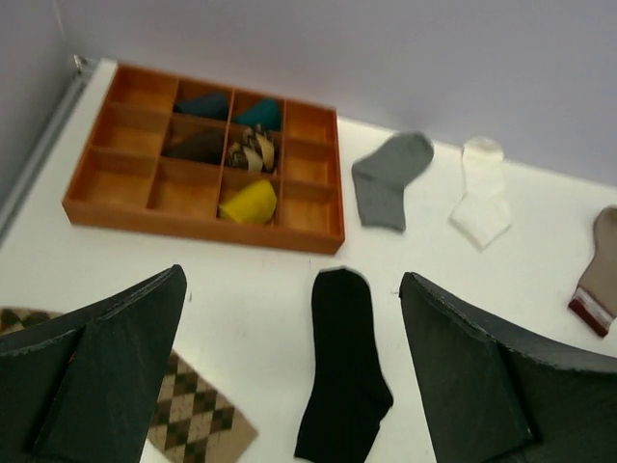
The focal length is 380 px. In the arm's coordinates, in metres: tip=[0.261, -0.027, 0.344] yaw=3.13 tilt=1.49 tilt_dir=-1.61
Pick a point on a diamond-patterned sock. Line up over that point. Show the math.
Diamond-patterned sock: pixel (198, 426)
Going straight down, the gripper lands at: (217, 410)
Gap right in the picture ≈ -0.018 m
Gap up in the picture ≈ -0.016 m
Picture right, in the arm's axes = (cos(yaw), sin(yaw)) = (cos(3.13), sin(3.13)) = (-1.000, 0.012)
Picture up, in the arm's axes = (-sin(yaw), cos(yaw)) = (-0.012, -1.000)
Move = gap right × picture right + gap up × picture up = -0.018 × (-1.000, 0.012) + (-0.016) × (-0.012, -1.000) = (0.018, 0.016) m
New position = tip + move = (0.261, -0.027) + (0.018, 0.016) = (0.279, -0.011) m
Length of the move = √(0.018² + 0.016²) = 0.024 m
Lined up to begin with (within 0.02 m)? 0.024 ≥ 0.02, so no
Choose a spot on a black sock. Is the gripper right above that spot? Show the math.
Black sock: pixel (350, 400)
Going straight down, the gripper lands at: (217, 410)
Gap right in the picture ≈ 0.155 m
Gap up in the picture ≈ 0.021 m
Picture right, in the arm's axes = (cos(yaw), sin(yaw)) = (cos(3.13), sin(3.13)) = (-1.000, 0.012)
Picture up, in the arm's axes = (-sin(yaw), cos(yaw)) = (-0.012, -1.000)
Move = gap right × picture right + gap up × picture up = 0.155 × (-1.000, 0.012) + 0.021 × (-0.012, -1.000) = (-0.155, -0.019) m
New position = tip + move = (0.261, -0.027) + (-0.155, -0.019) = (0.106, -0.046) m
Length of the move = √((-0.155)² + (-0.019)²) = 0.156 m
Lined up (within 0.02 m)? 0.156 ≥ 0.02, so no
